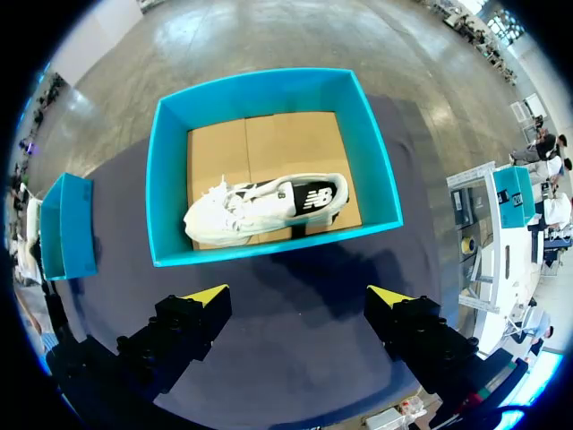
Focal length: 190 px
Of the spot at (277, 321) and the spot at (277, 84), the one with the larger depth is the spot at (277, 321).
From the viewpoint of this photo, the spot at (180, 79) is 1022 mm away.
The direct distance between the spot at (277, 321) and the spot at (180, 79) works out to 1836 mm.
